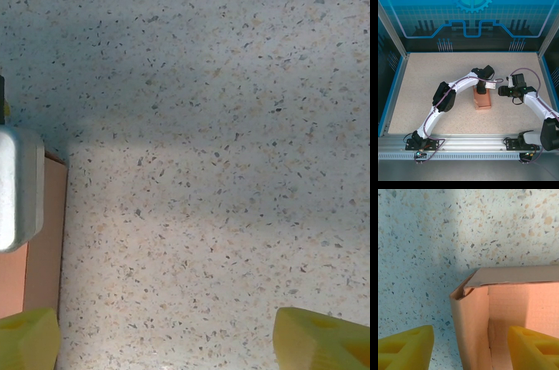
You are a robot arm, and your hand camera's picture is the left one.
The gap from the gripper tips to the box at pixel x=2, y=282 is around 16.6 centimetres.
